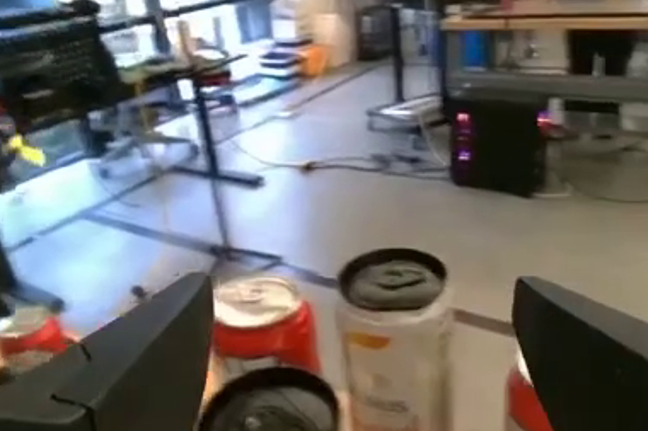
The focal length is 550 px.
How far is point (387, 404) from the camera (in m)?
0.267
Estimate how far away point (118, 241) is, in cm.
290.9
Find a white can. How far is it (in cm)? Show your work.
Position in the image: (393, 280)
Edge pixels: (347, 378), (451, 378)
Span in the image = 451 − 347 = 104 px
True span ≈ 5.1 cm
Distance from the camera = focal length × true span ÷ span in the image = 550 × 5.1 ÷ 104 = 27.0 cm
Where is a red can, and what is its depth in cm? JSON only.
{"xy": [265, 321], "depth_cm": 30.5}
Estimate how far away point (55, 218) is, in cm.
323.6
